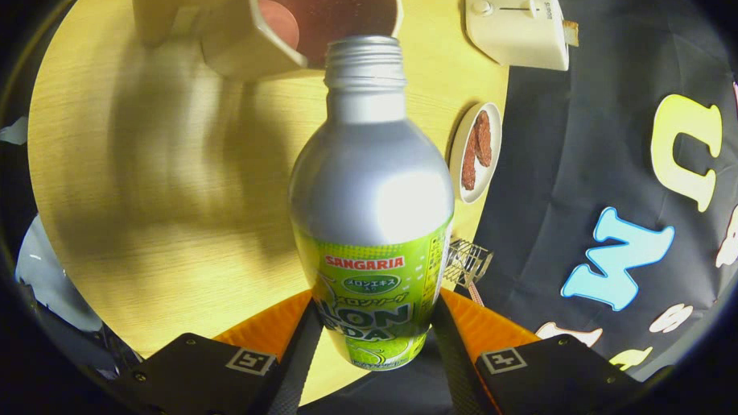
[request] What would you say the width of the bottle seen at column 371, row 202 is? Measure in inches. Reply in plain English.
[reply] The width across the bottle seen at column 371, row 202 works out to 2.2in.
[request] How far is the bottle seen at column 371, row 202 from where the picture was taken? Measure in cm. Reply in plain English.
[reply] The bottle seen at column 371, row 202 sits 7.7cm from the camera.
